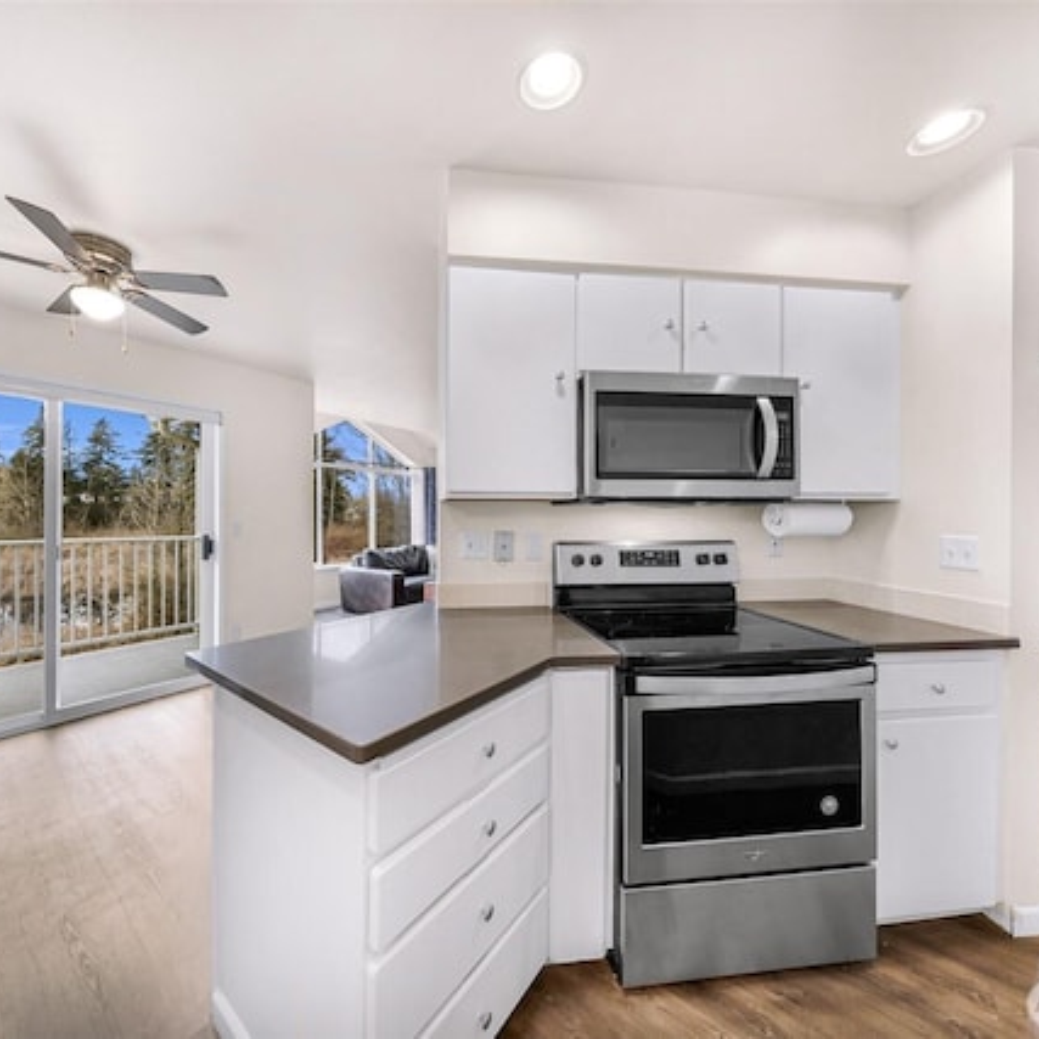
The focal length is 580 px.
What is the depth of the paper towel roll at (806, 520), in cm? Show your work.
Edges: (760, 521), (853, 519)
Actual span ≈ 34.0 cm
Span in the image = √((853 - 760)² + (521 - 519)²) = 93 px
Distance from the camera = focal length × actual span / span in the image = 580 × 34.0 / 93 = 212.0 cm
